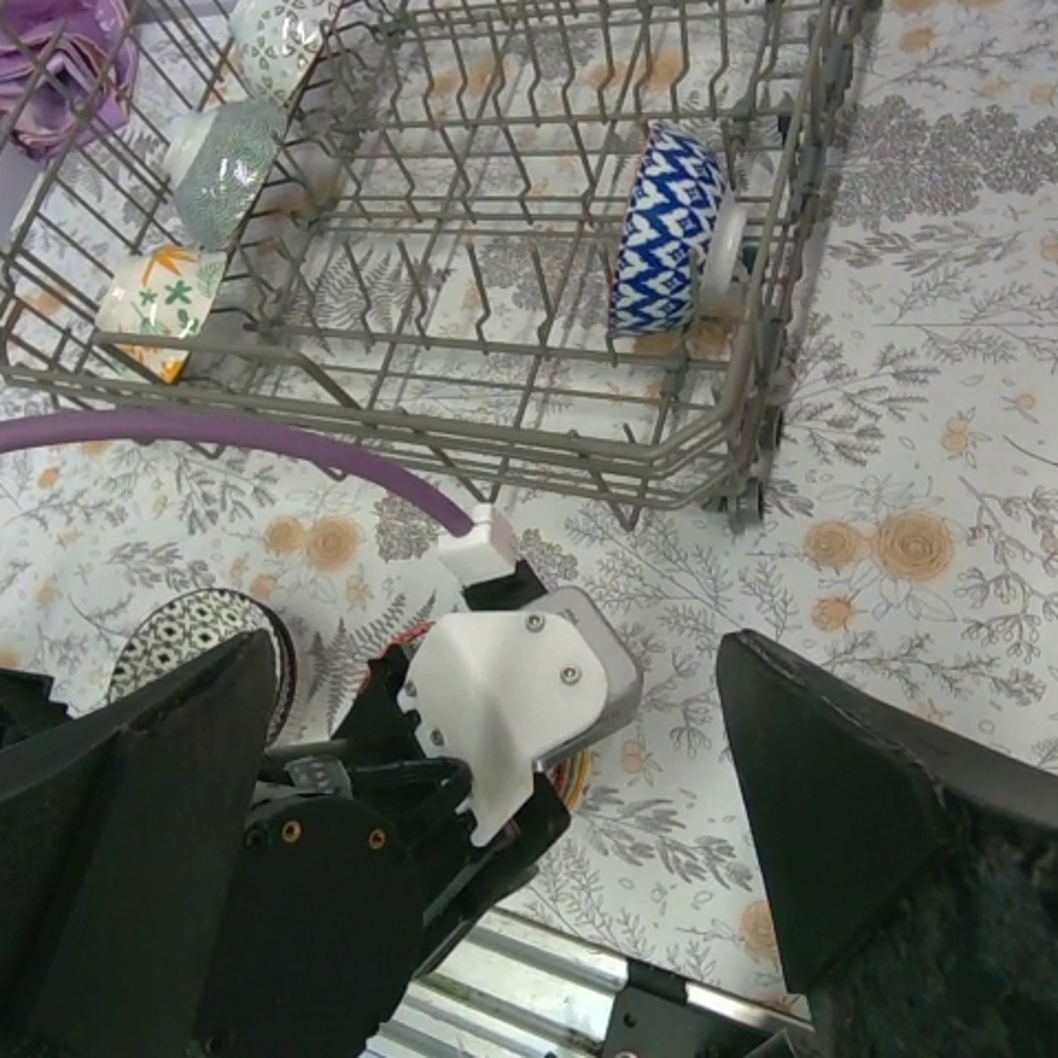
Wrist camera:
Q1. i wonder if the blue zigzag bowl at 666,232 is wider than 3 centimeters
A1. Yes

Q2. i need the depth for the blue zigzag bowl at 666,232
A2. About 42.8 centimeters

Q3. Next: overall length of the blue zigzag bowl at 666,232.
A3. About 9.9 centimeters

